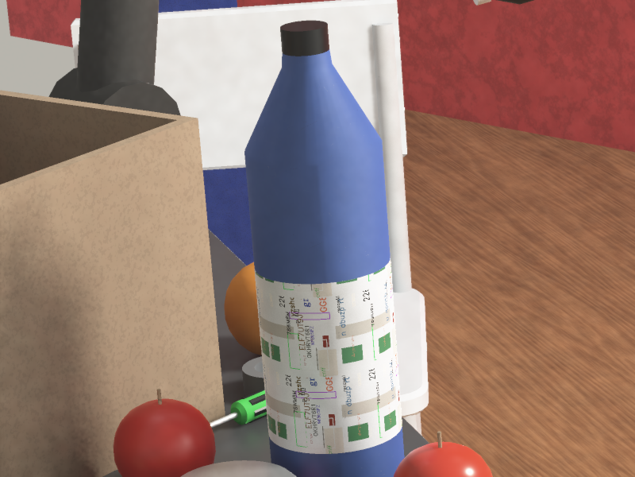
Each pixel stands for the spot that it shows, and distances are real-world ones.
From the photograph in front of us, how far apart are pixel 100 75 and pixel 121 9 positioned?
0.058 metres

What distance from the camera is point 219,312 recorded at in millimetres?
2120

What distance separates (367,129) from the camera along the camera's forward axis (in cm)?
167.7

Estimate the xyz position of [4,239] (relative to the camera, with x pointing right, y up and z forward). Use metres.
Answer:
(-0.201, -0.001, 1.706)

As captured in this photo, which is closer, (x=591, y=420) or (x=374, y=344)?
(x=374, y=344)

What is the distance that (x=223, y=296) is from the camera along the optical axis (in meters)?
2.157

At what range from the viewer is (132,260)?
70.98 inches

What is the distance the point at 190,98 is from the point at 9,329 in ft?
5.720

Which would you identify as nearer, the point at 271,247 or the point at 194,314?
the point at 271,247

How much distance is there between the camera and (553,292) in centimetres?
488.3

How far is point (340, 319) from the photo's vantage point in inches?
66.27

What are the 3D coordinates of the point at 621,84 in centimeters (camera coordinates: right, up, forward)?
(65.3, 33.0, 571.2)

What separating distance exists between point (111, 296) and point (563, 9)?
4081mm

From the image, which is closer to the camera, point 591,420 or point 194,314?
point 194,314

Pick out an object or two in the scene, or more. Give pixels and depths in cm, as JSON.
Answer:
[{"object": "bottle", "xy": [323, 271], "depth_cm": 167.3}]

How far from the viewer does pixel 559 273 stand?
499.0 centimetres

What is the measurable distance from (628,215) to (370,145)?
144.70 inches

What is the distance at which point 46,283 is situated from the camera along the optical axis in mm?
1741
